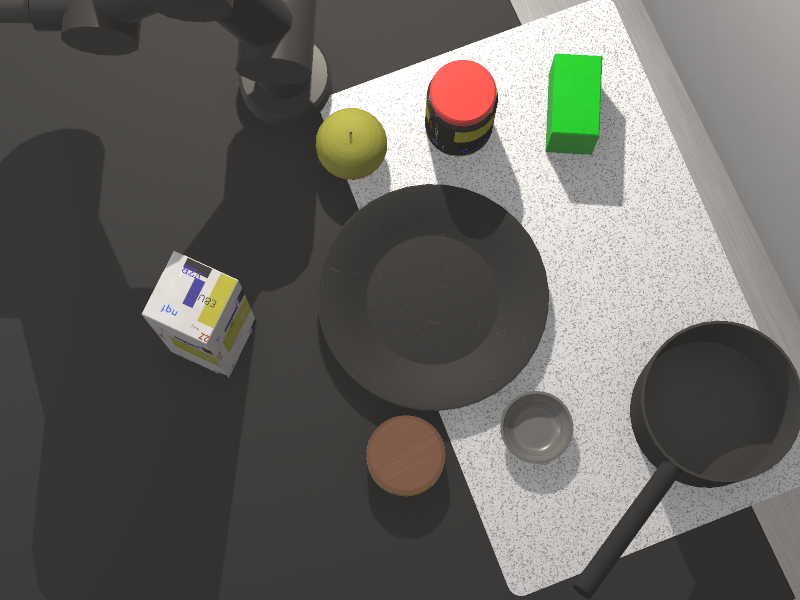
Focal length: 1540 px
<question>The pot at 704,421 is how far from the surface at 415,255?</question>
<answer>about 0.37 m</answer>
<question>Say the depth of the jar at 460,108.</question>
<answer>about 1.65 m</answer>
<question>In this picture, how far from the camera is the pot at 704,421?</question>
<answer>about 1.69 m</answer>
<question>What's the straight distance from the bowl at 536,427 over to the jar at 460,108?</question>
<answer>about 0.36 m</answer>
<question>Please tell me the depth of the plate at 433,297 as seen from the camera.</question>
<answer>about 1.72 m</answer>
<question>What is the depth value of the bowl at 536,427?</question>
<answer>about 1.69 m</answer>
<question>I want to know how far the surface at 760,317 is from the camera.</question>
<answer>about 2.36 m</answer>
